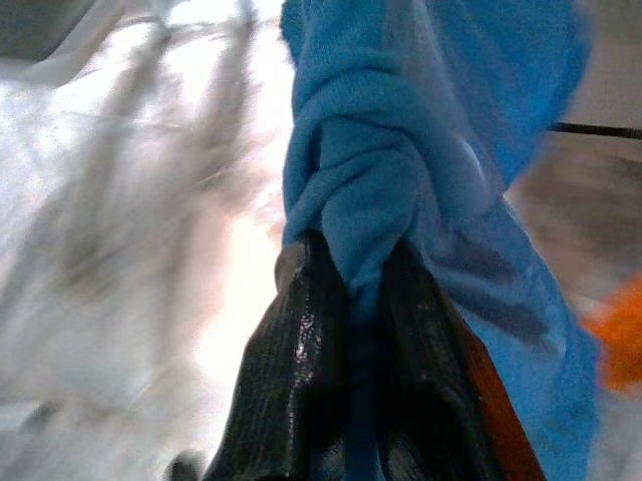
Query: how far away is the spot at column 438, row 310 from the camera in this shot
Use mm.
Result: The depth is 66 mm.
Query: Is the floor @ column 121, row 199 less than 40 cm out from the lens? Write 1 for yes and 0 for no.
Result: 0
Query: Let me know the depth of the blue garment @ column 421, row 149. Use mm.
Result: The camera is 92 mm from the blue garment @ column 421, row 149.
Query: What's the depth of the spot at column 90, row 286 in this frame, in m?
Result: 0.881 m, roughly.
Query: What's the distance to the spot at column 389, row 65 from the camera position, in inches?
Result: 3.3 in, roughly.
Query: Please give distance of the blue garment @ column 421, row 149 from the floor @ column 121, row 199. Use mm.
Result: About 991 mm apart.
